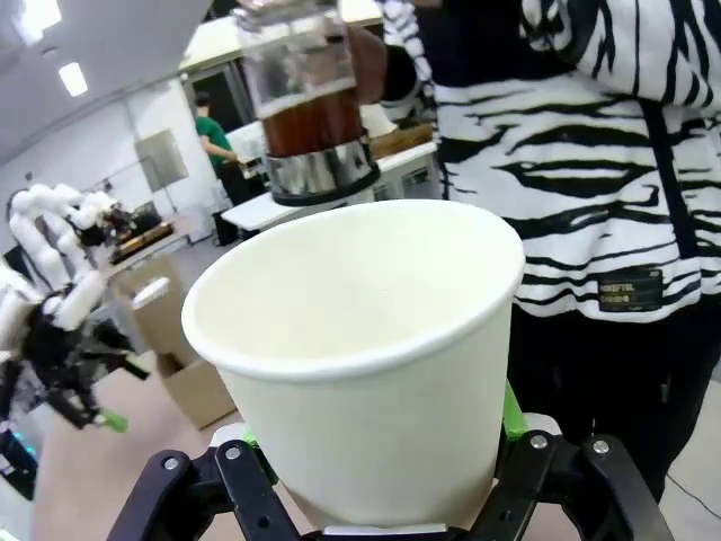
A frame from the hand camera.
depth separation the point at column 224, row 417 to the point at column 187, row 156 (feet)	17.6
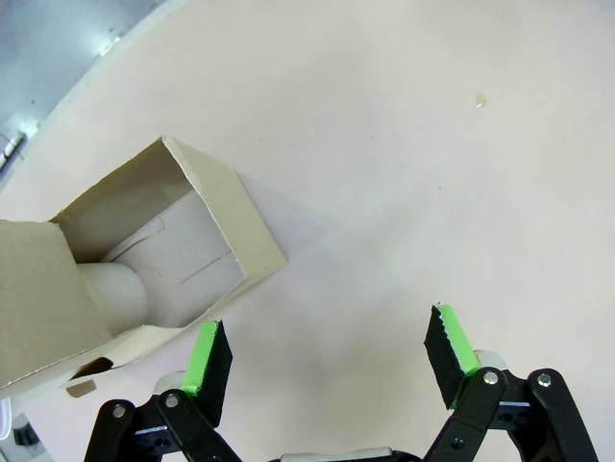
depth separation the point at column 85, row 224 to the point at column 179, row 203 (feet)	0.2
